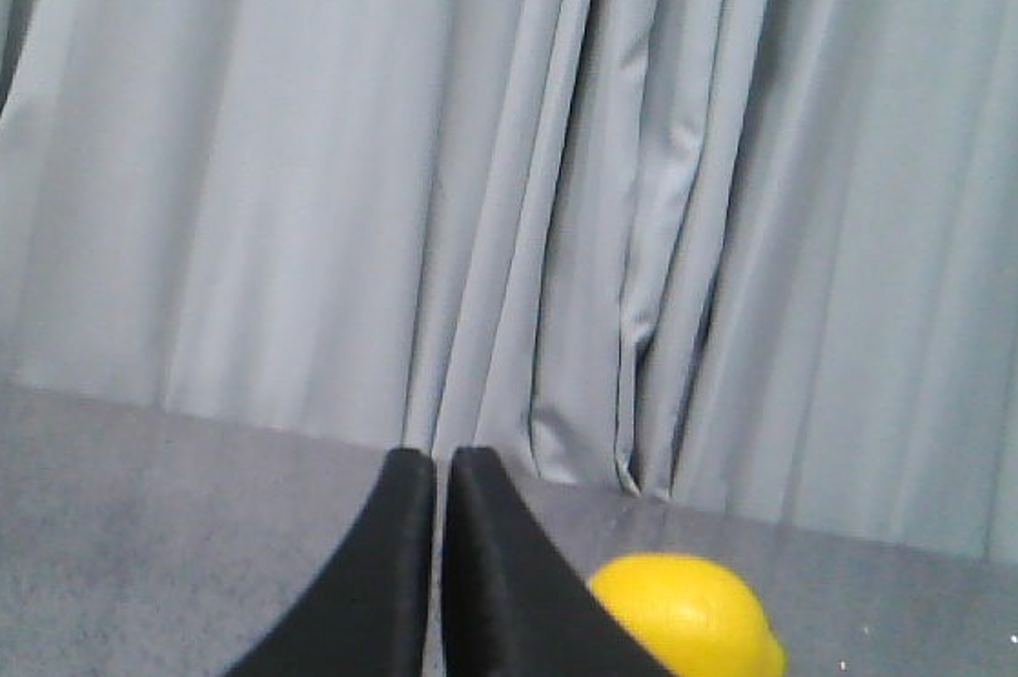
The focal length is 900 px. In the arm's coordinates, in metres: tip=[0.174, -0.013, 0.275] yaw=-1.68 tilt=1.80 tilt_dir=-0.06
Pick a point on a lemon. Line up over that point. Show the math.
Lemon: at (689, 630)
Spot straight below the gripper: below the picture
Gap right in the picture ≈ 0.135 m
Gap up in the picture ≈ 0.231 m
Picture right, in the arm's axes = (cos(yaw), sin(yaw)) = (cos(-1.68), sin(-1.68)) = (-0.109, -0.994)
Picture up, in the arm's axes = (-sin(yaw), cos(yaw)) = (0.994, -0.109)
Move = gap right × picture right + gap up × picture up = 0.135 × (-0.109, -0.994) + 0.231 × (0.994, -0.109) = (0.215, -0.159) m
Target = tip + move = (0.174, -0.013) + (0.215, -0.159) = (0.389, -0.172) m
Distance to move = √(0.215² + (-0.159)²) = 0.267 m
Lined up before the move (within 0.02 m)? 0.267 ≥ 0.02, so no
